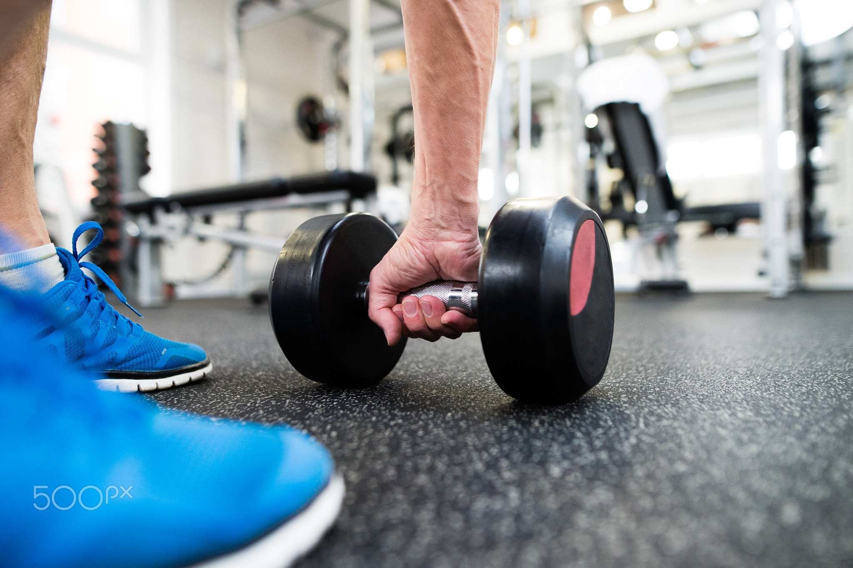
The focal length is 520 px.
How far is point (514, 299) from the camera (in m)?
0.55
